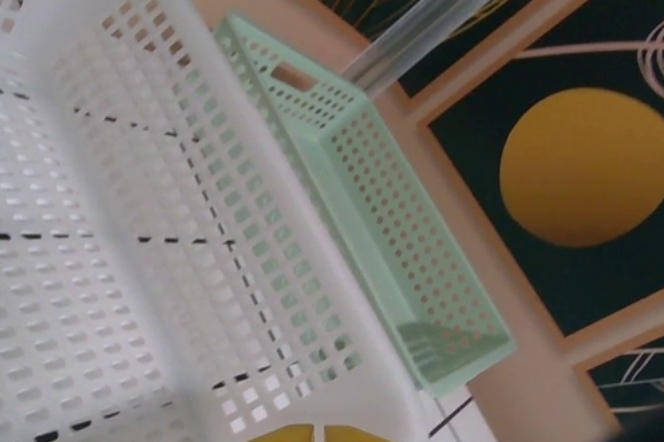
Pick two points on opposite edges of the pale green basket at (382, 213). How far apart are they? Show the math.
Actual span ≈ 33.5 cm
Edge pixels: (277, 39), (474, 376)
Apparent span = √((474 - 277)² + (376 - 39)²) = 390 px
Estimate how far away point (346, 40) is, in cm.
65.0
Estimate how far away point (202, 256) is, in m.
0.28
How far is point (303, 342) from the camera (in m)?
0.26
